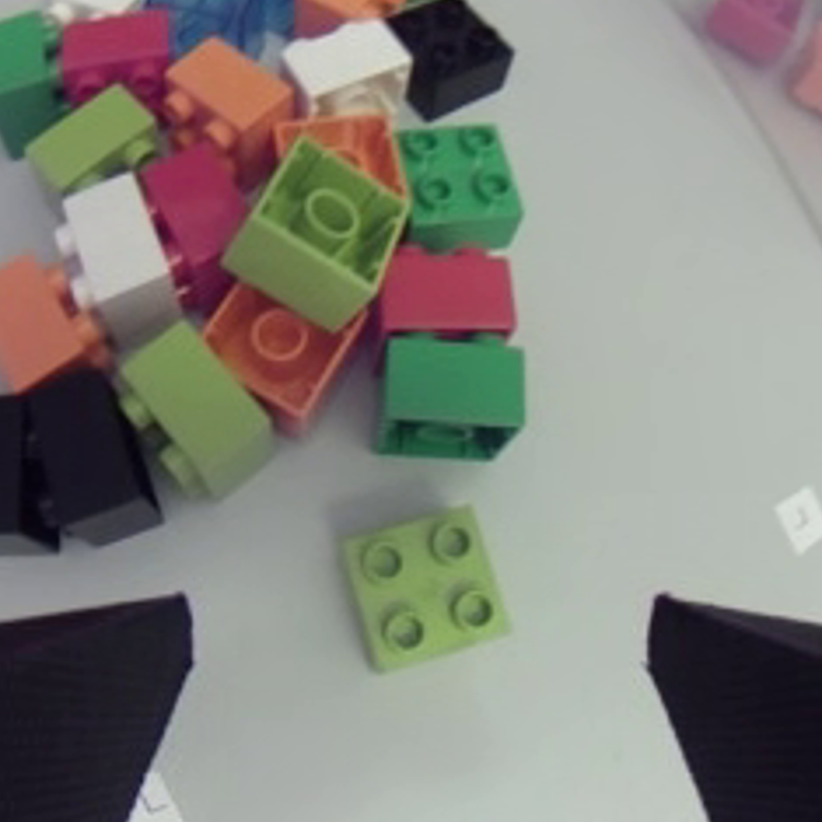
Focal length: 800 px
Query: Compute the depth of the lime-green brick at 417,568 in camera coordinates.
Result: Approx. 6.9 in
Query: Is the lime-green brick at 417,568's width under 0.72 in? Reply YES or NO.
Result: NO
